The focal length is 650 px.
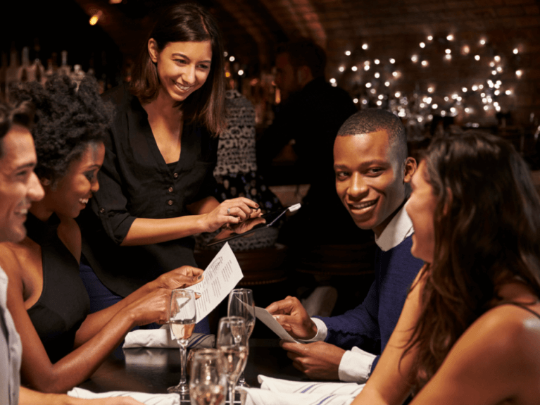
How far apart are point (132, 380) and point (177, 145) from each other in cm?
100

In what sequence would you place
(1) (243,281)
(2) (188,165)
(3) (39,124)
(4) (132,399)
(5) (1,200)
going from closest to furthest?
(5) (1,200) < (4) (132,399) < (3) (39,124) < (2) (188,165) < (1) (243,281)

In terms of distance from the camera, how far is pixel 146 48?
2229 mm

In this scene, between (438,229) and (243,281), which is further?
(243,281)

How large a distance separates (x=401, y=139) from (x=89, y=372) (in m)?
1.07

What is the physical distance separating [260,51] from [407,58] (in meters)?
1.95

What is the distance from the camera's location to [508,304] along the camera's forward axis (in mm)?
1151

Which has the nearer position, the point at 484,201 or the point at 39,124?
the point at 484,201

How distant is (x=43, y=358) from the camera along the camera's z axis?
146 cm

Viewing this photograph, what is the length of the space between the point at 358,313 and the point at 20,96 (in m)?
1.16

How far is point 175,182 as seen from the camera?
228cm

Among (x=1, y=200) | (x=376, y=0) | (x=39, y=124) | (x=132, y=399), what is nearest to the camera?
(x=1, y=200)

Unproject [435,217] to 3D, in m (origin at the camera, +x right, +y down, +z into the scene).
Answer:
(0.30, 0.03, 1.21)

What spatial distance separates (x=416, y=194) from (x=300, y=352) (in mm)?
611

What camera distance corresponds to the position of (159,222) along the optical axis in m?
2.17

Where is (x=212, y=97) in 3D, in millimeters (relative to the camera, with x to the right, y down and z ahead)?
(-207, -379, 2339)

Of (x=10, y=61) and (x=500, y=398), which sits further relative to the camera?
(x=10, y=61)

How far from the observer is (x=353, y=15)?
25.5 ft

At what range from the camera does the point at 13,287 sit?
1.42 m

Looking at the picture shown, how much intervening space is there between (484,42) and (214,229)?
5854 millimetres

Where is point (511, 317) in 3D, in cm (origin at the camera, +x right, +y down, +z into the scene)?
(41, 20, 113)

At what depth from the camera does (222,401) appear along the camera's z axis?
1220 millimetres

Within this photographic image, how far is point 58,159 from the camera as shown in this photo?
5.27 ft
